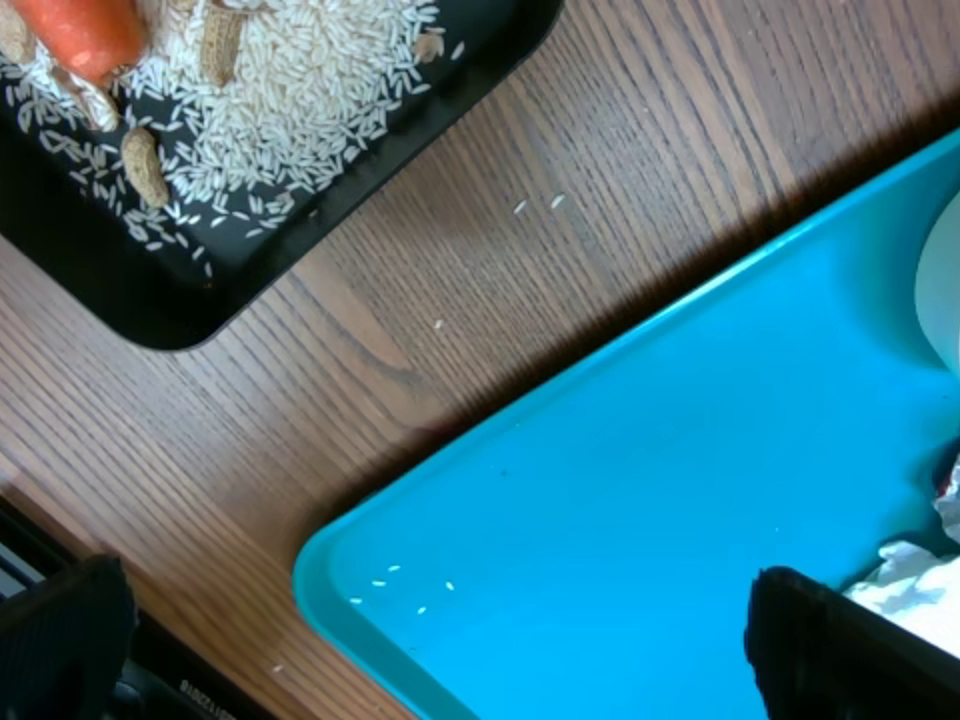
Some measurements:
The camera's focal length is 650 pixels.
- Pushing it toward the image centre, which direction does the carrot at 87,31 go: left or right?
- right
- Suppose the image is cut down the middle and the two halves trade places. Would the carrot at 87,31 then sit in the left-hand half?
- no
